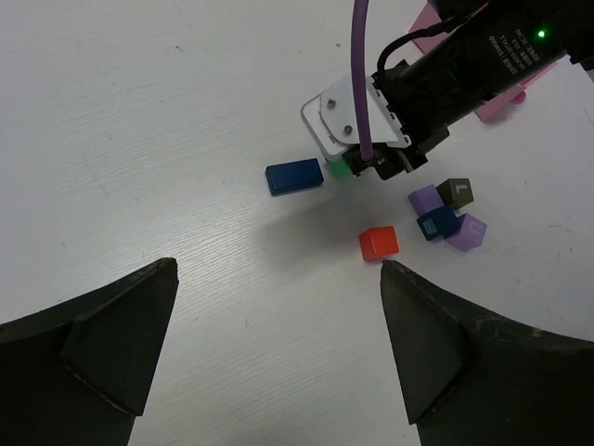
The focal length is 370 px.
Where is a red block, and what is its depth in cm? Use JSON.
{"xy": [378, 242], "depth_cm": 38.3}
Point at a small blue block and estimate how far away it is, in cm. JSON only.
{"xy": [290, 177], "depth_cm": 39.9}
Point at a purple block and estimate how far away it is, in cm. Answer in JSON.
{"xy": [469, 237], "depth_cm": 40.8}
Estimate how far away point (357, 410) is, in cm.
35.8
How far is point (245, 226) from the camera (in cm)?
38.7
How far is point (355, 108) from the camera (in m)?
0.21
